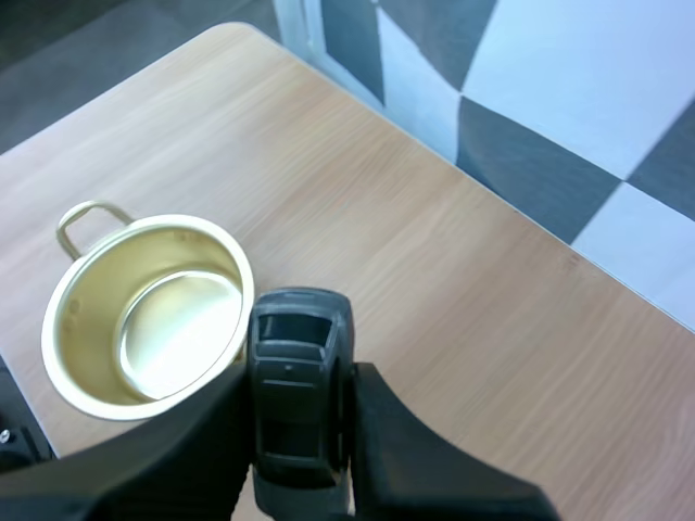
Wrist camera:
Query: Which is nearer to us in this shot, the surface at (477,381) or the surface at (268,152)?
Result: the surface at (477,381)
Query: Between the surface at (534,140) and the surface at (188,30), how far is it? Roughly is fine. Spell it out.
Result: one hundred eighty-four centimetres
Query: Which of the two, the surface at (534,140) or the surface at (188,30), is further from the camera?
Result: the surface at (188,30)
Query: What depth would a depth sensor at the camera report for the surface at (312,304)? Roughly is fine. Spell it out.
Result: ten centimetres
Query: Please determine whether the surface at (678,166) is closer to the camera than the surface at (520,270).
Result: yes
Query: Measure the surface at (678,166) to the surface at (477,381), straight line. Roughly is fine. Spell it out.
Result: twenty-two centimetres
